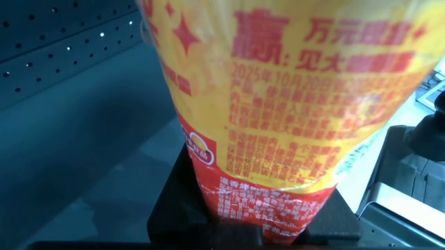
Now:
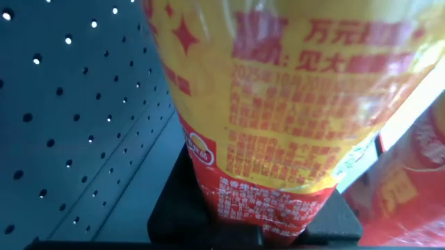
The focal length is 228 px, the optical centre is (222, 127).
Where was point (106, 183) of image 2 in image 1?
[110, 33]
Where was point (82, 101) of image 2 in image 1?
out of view
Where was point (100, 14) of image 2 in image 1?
out of view
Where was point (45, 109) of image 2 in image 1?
out of view
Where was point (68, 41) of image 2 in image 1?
out of view
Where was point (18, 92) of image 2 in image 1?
out of view
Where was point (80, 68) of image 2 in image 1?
out of view
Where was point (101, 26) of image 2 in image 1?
out of view
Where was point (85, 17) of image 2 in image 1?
out of view
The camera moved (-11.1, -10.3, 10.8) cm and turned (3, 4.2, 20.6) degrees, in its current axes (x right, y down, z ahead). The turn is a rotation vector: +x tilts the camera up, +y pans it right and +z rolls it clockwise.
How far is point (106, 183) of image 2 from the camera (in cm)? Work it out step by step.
Match in image 1: (110, 33)
Lens distortion: small
Without the rotation = (110, 33) rotated by (-3, -4.2, -20.6) degrees = (66, 92)
Parallax in y = 92 - 183 = -91 px
Pixels from centre = 92 - 127 = -35 px
Depth = (focal length · move down - pixels from centre · move ahead) / parallax = (228 · (-10.3) - (-35) · 10.8) / (-91) = (-2348.4 - (-378)) / (-91) = -1970.4 / (-91) = 21.7 cm
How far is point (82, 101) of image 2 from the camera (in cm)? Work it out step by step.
Match in image 1: out of view, so can't triangulate
Depth ≈ 16.4 cm
